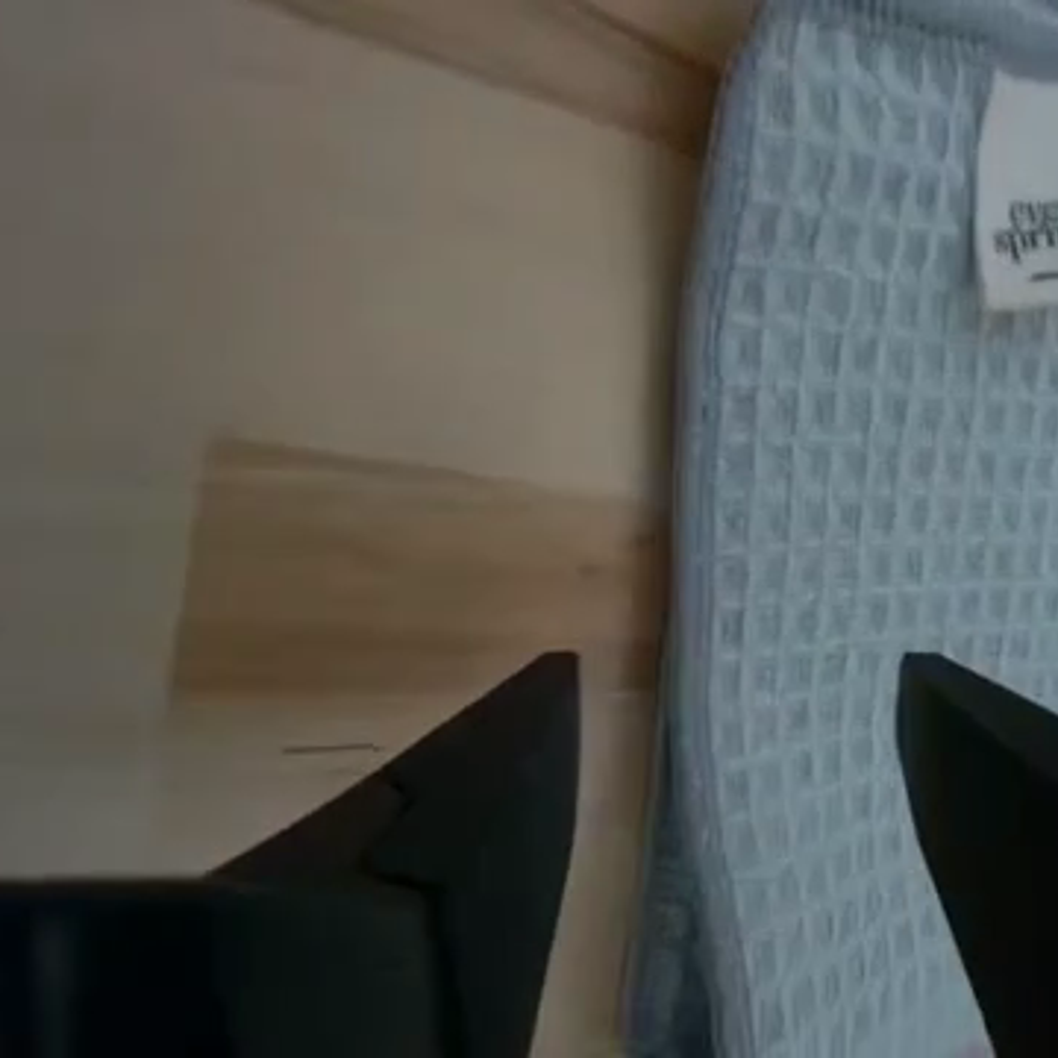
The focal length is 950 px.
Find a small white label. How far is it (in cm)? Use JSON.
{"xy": [1044, 195], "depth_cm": 14.8}
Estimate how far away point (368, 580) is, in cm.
11.5
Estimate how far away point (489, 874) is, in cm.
6.7
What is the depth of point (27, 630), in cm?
9.9
